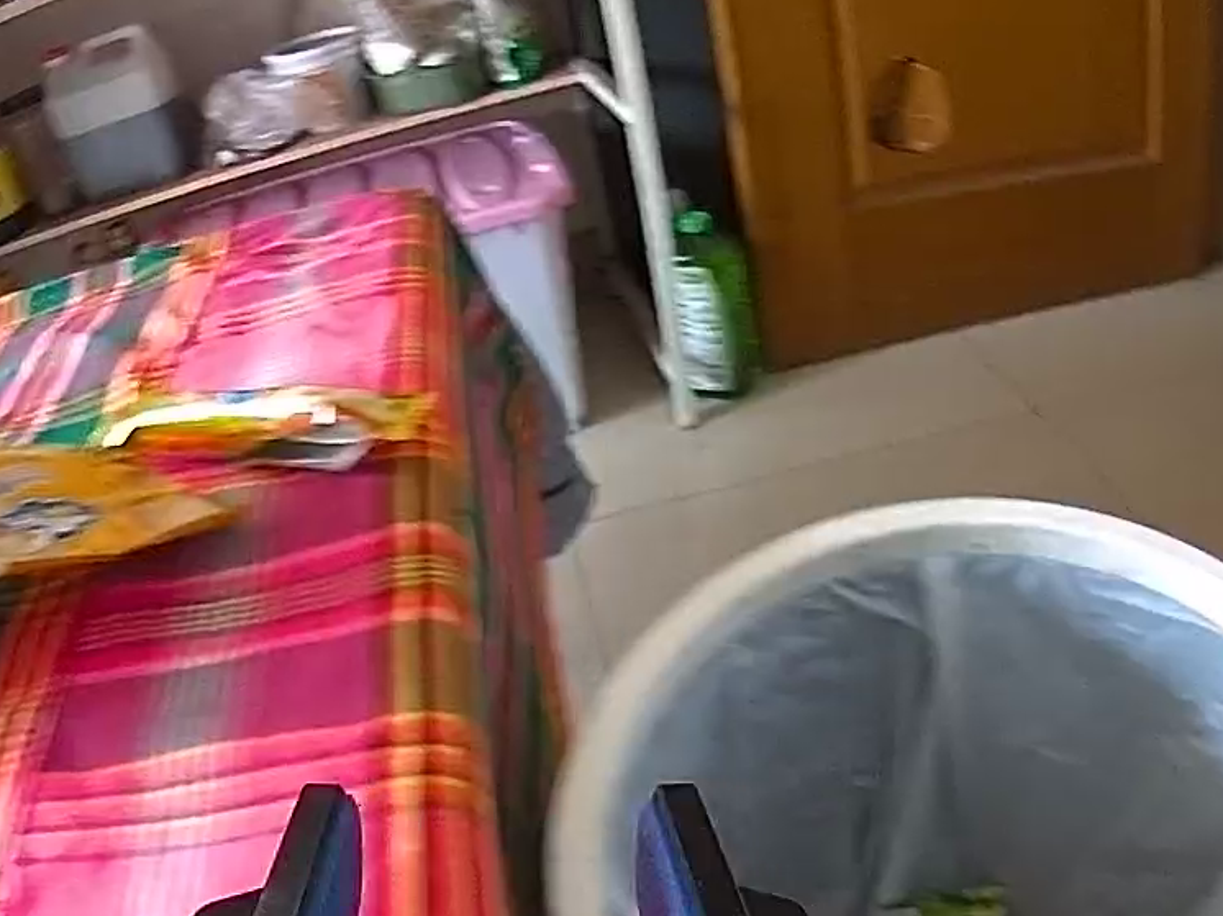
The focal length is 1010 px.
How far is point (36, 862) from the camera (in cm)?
21.9
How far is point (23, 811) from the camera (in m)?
0.233
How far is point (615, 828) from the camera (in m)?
0.253
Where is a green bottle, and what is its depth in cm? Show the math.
Location: (720, 340)
Opposite edges: (704, 209), (725, 397)
Apparent span = √((725 - 704)² + (397 - 209)²) = 189 px
Actual span ≈ 22.7 cm
Depth = focal length · actual span / apparent span = 1010 · 22.7 / 189 = 121.3 cm
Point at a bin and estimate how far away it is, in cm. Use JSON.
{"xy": [1066, 710], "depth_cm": 30.7}
